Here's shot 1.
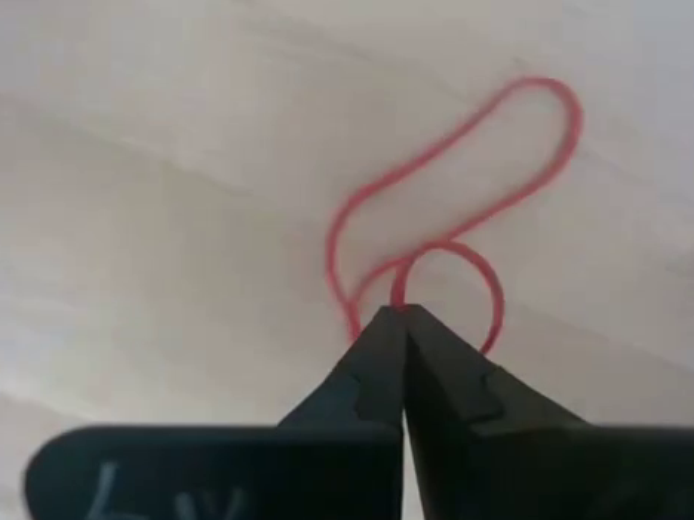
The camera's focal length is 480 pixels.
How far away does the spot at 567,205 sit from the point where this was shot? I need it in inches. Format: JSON {"estimate_in": 5.4}
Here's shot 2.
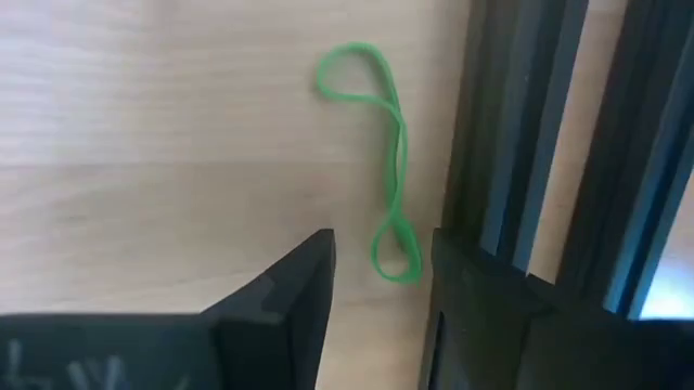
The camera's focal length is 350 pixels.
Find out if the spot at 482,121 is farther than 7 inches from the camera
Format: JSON {"estimate": false}
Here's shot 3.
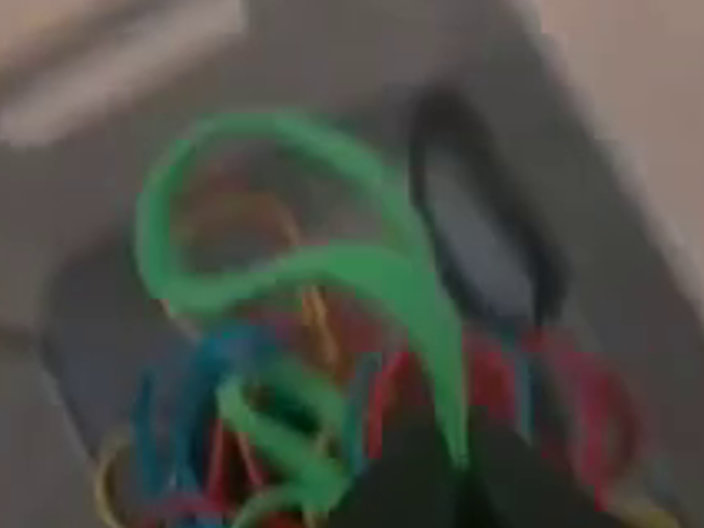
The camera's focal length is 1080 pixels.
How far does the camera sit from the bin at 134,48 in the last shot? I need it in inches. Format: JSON {"estimate_in": 11.3}
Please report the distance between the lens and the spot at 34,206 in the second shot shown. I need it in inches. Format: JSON {"estimate_in": 3.3}
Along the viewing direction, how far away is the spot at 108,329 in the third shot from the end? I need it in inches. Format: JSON {"estimate_in": 5.8}
